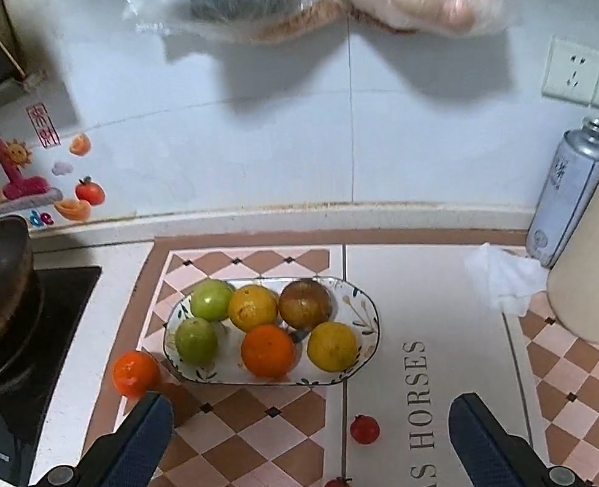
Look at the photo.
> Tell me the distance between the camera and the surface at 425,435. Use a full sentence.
The camera is separated from the surface at 425,435 by 362 millimetres.
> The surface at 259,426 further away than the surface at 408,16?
Yes.
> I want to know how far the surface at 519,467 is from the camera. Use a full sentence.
The camera sees the surface at 519,467 at a depth of 63 millimetres.
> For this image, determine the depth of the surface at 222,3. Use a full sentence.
Looking through the camera, the surface at 222,3 is about 278 millimetres away.
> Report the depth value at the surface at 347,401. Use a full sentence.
The surface at 347,401 appears at a camera distance of 404 millimetres.
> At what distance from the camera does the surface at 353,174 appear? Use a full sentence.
From the look of it, the surface at 353,174 is 545 millimetres from the camera.
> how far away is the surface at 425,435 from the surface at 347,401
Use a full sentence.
The straight-line distance between the surface at 347,401 and the surface at 425,435 is 100 millimetres.
